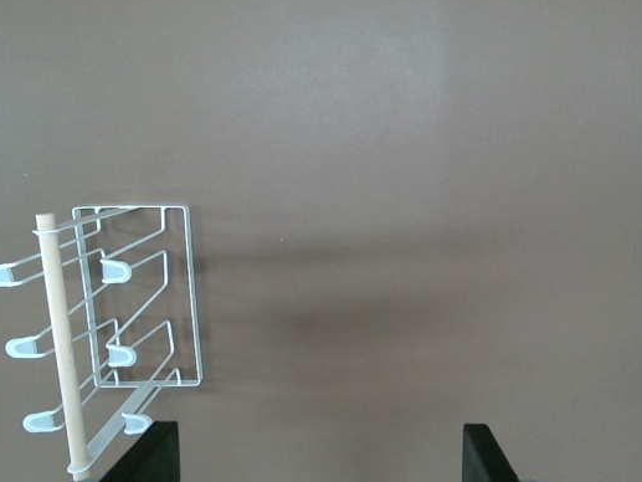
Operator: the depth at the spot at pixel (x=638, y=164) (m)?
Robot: 0.534m.
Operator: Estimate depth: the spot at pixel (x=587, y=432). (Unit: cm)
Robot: 60.5cm.
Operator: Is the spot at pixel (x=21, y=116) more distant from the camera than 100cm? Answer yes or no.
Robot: No.
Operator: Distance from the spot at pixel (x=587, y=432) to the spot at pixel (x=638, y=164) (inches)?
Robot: 13.8in.
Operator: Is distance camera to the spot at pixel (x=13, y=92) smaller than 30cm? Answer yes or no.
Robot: No.
